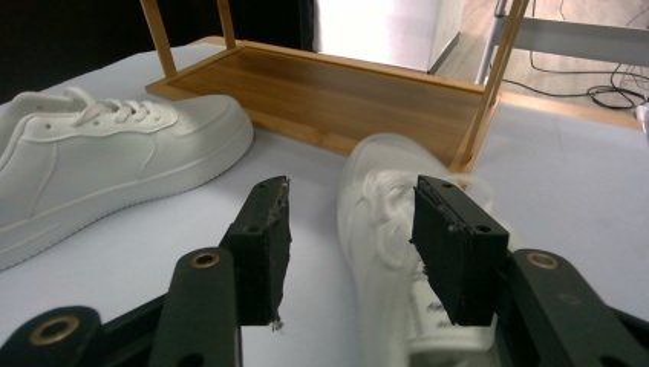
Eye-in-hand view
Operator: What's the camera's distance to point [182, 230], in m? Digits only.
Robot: 0.30
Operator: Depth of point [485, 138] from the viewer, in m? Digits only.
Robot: 0.38
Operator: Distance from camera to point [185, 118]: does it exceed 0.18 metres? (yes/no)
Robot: Yes.
